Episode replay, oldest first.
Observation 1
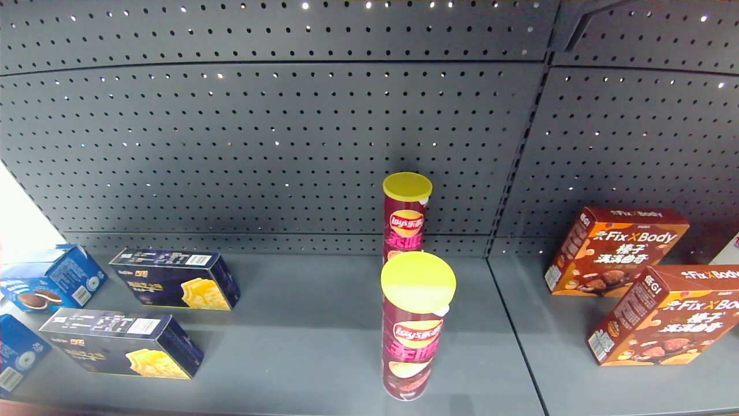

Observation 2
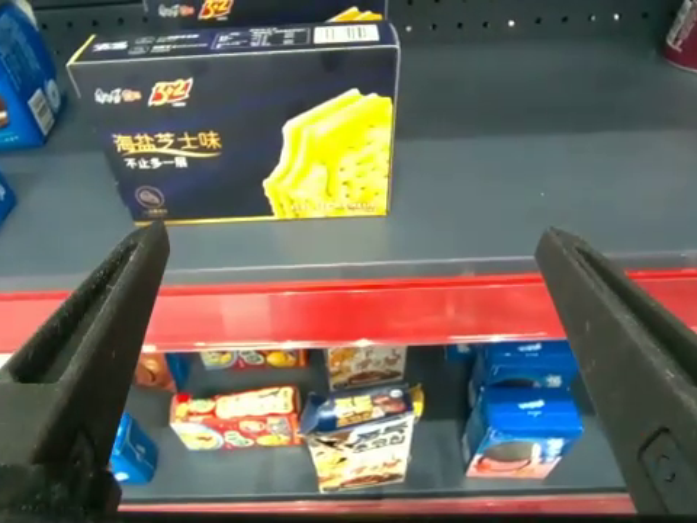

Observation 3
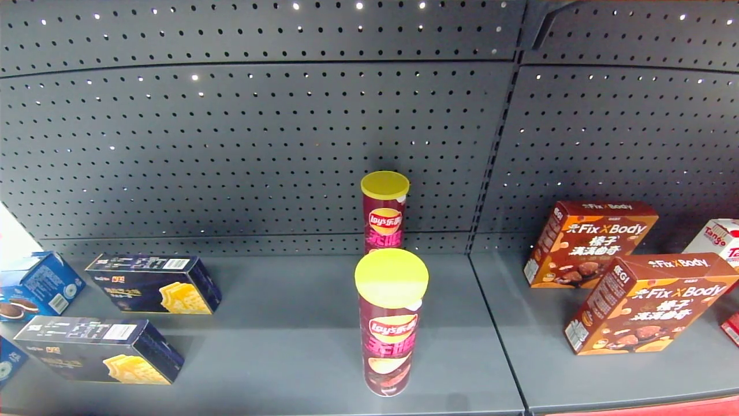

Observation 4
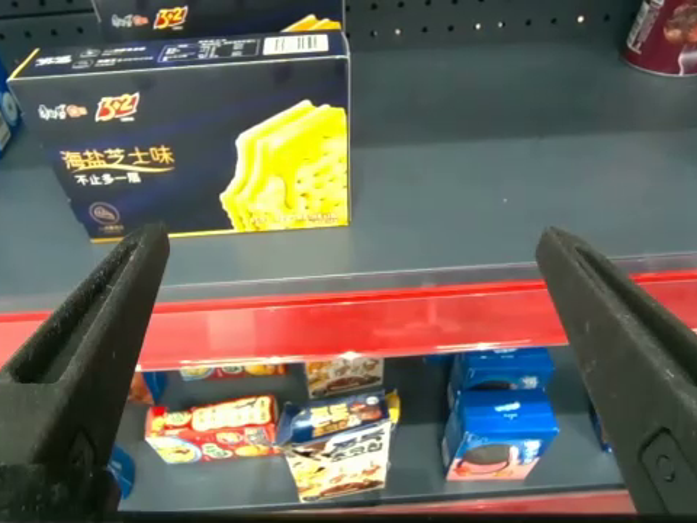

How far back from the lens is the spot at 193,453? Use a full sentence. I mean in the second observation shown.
The range from the camera to the spot at 193,453 is 0.599 m.
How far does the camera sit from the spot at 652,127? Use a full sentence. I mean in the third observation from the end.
The picture puts the spot at 652,127 at a depth of 0.363 m.
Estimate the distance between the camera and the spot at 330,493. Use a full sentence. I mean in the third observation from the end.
By my estimate, the spot at 330,493 is 0.566 m from the camera.
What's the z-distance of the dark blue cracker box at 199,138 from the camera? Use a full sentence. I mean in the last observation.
Measured from the camera, the dark blue cracker box at 199,138 is 0.240 m away.
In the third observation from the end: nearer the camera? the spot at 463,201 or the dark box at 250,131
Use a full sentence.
Between the spot at 463,201 and the dark box at 250,131, the one more in the foreground is the dark box at 250,131.
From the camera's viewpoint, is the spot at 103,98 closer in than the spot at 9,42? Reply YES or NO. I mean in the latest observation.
YES
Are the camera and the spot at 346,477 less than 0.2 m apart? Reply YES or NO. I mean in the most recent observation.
NO
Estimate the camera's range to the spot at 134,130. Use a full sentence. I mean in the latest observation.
From the lens, the spot at 134,130 is about 0.233 m away.
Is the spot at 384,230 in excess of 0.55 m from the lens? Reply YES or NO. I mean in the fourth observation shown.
NO
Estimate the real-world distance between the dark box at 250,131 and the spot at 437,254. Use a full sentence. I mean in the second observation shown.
The spot at 437,254 lies at a distance from the dark box at 250,131 of about 0.124 m.
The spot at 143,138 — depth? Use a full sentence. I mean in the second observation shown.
The spot at 143,138 appears at a camera distance of 0.249 m.
